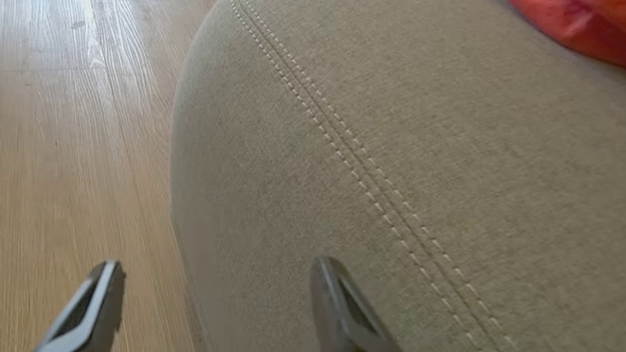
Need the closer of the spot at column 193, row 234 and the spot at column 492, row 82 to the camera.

the spot at column 492, row 82

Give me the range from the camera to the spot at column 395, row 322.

approximately 6.2 inches

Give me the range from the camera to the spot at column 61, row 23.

approximately 34.4 inches

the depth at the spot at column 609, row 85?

approximately 9.0 inches

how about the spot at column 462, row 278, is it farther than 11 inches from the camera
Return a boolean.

false

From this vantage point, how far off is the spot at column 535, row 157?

approximately 7.2 inches

